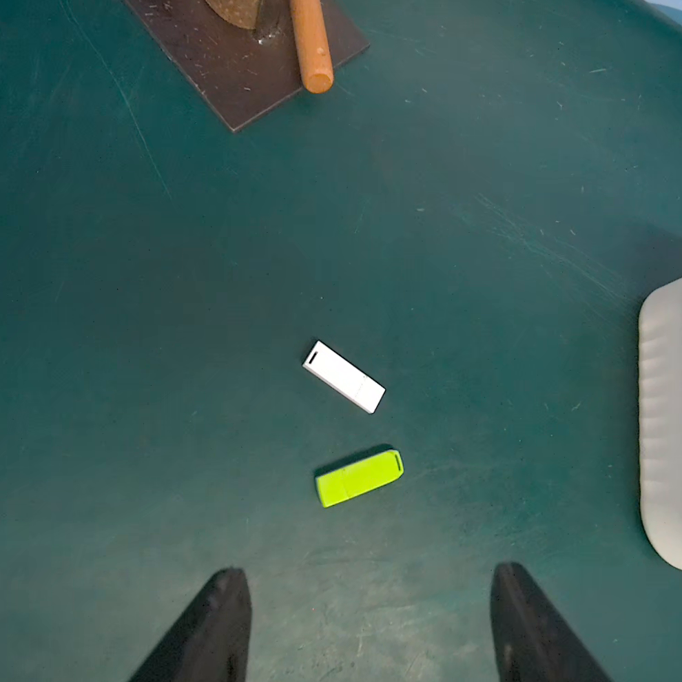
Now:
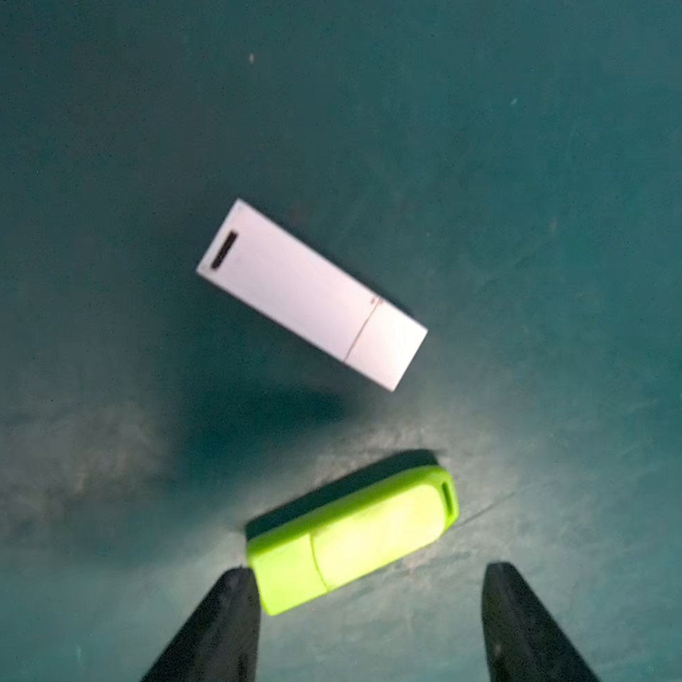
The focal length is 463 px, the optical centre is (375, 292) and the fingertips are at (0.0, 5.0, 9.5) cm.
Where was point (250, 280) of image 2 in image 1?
[320, 368]
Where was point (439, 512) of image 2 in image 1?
[394, 468]
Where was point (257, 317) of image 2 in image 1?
[321, 383]
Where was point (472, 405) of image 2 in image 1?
[405, 427]
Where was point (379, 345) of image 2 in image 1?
[366, 394]
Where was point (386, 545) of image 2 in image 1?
[372, 479]
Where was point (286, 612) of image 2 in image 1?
[332, 506]
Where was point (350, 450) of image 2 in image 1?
[356, 442]
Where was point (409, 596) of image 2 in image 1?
[384, 513]
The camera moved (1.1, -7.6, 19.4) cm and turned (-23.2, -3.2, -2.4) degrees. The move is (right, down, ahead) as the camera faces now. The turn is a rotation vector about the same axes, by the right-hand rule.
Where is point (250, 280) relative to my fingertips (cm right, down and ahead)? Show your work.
Same point in image 1: (320, 368)
Lens distortion: small, but non-square pixels can throw off triangulation
Depth ≈ 10.8 cm
Right of the camera = (x - centre x) × depth / focal length = (250 - 375) × 10.8 / 463 = -2.9 cm
Down from the camera = (y - centre y) × depth / focal length = (280 - 292) × 10.8 / 463 = -0.3 cm
From the fingertips = (right, down, depth) - fingertips = (-2.9, -0.3, 10.8) - (0.0, 5.0, 9.5) = (-2.9, -5.3, 1.3) cm
Is that point where the fingertips would close? no
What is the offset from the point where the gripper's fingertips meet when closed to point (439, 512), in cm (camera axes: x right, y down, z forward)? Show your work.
Same point in image 1: (394, 468)
Lens distortion: small
With the camera's turn undone = (394, 468) rotated by (23.2, 3.2, 2.4) degrees = (415, 274)
Shift in y = 274 - 512 = -238 px
Pixels from centre = 274 - 292 = -18 px
Depth = (focal length × move down - pixels from centre × move ahead) / shift = (463 × (-7.6) - (-18) × 19.4) / (-238) = (-3518.8 - (-349.2)) / (-238) = -3169.6 / (-238) = 13.3 cm
Right of the camera ≈ 1.8 cm
Down from the camera ≈ 5.9 cm
From the fingertips = (right, down, depth) - fingertips = (1.8, 5.9, 13.3) - (0.0, 5.0, 9.5) = (1.8, 0.9, 3.8) cm
Is that point where the fingertips would close? no
